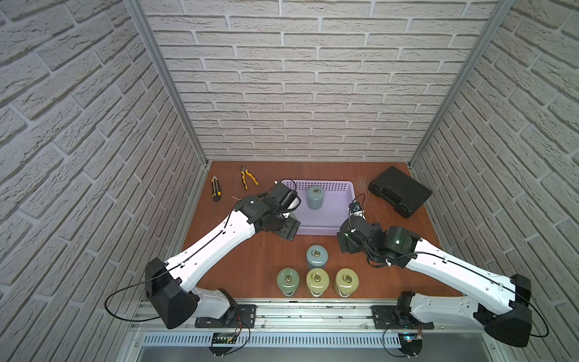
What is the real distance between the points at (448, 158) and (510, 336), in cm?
74.2
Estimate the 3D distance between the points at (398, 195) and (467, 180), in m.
0.262
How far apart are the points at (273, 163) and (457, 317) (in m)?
0.983
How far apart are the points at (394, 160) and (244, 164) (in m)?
0.853
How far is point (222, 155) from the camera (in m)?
1.242
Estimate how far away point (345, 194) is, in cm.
107.7
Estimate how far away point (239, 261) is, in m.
0.877
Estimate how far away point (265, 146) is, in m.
1.189
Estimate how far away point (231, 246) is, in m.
0.481
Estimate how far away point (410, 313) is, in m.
0.634
